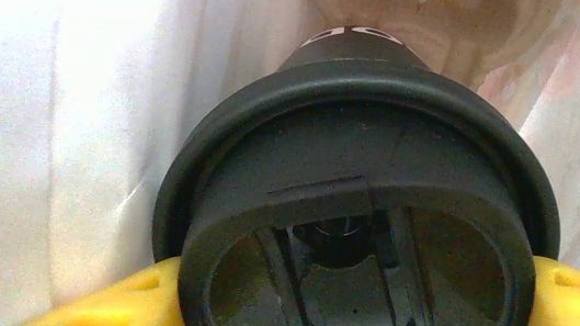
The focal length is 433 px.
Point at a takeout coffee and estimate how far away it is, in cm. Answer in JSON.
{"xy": [356, 195], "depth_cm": 6.6}
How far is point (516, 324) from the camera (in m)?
0.083
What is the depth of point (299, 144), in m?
0.075
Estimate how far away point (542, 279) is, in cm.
8.1
